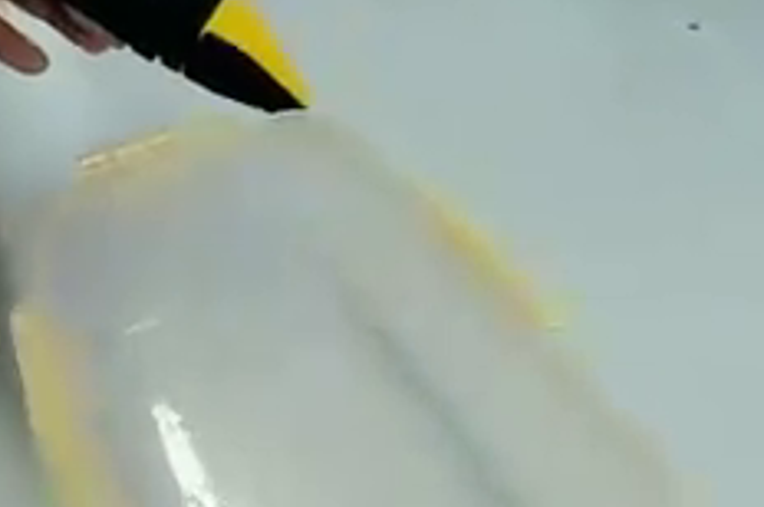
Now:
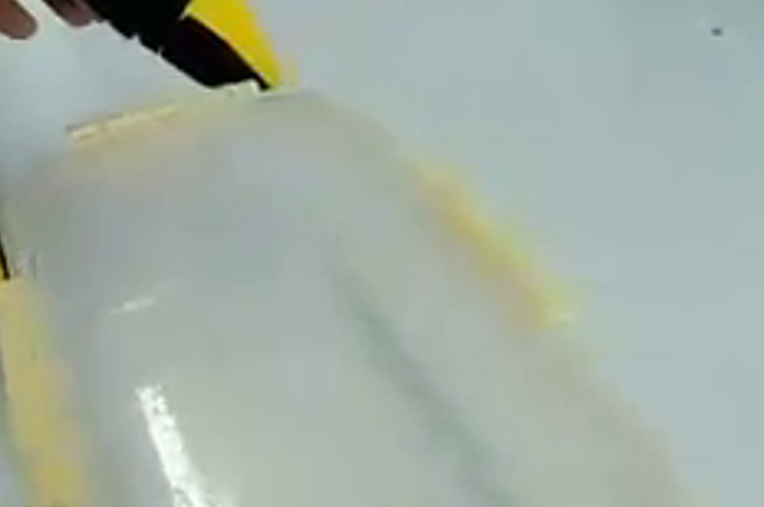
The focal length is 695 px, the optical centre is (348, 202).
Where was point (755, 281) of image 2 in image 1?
[749, 271]
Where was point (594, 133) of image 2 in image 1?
[586, 135]
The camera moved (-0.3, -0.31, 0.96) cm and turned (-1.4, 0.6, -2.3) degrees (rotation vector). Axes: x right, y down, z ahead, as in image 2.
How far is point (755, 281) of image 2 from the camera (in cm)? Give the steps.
Match in image 1: (749, 271)
Lens distortion: too large to triangulate
Depth by eye ~ 25.4 cm
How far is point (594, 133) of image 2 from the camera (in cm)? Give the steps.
Match in image 1: (586, 135)
Lens distortion: too large to triangulate
Depth by eye ~ 33.4 cm
